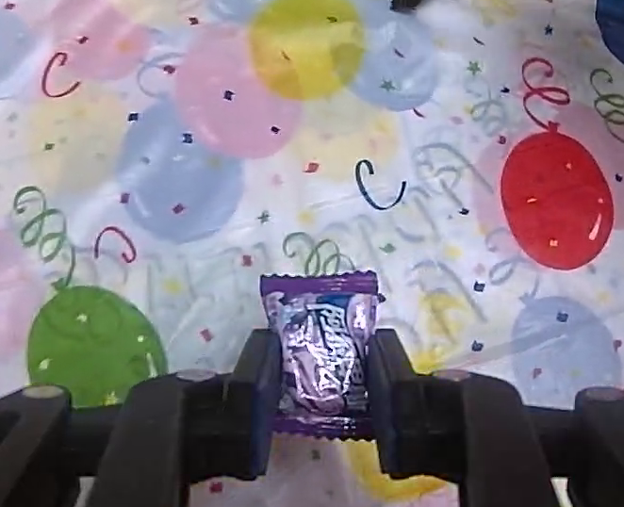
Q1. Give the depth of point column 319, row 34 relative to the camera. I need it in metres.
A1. 0.251 metres

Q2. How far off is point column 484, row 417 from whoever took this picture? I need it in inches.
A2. 3.7 inches

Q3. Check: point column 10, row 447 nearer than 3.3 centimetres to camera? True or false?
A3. false

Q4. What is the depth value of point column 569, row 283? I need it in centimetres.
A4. 22.9 centimetres

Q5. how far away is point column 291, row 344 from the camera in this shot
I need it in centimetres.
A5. 15.6 centimetres

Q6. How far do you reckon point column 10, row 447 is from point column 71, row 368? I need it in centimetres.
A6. 13.9 centimetres

